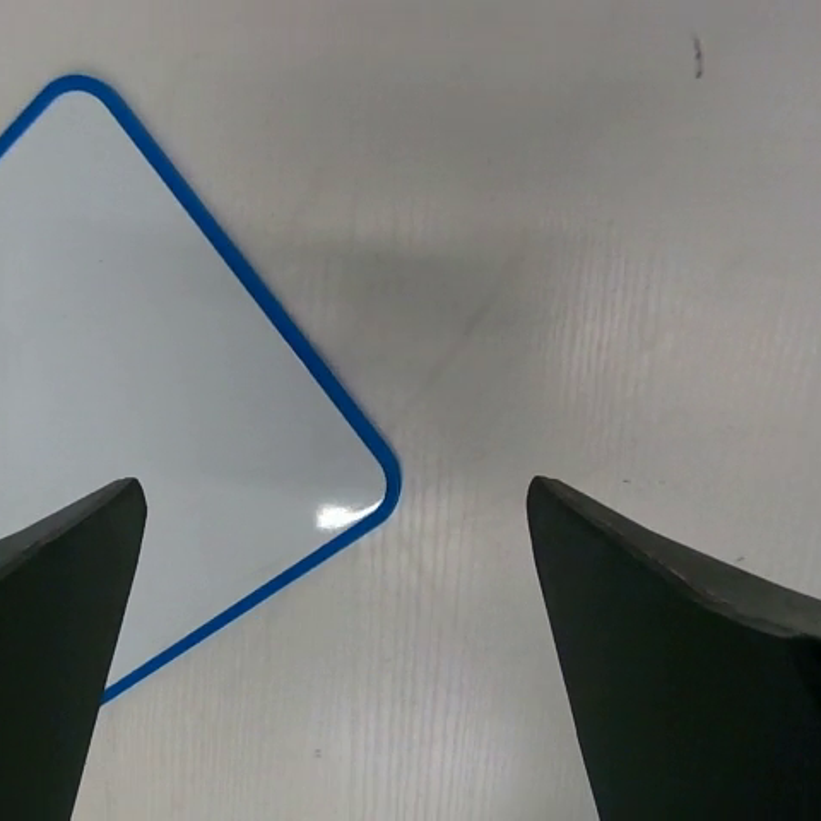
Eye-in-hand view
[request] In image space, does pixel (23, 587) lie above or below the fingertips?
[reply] below
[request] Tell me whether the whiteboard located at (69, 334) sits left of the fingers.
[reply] yes
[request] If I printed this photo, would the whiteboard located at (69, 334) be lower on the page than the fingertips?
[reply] no
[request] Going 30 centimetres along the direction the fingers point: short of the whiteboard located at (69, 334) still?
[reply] no
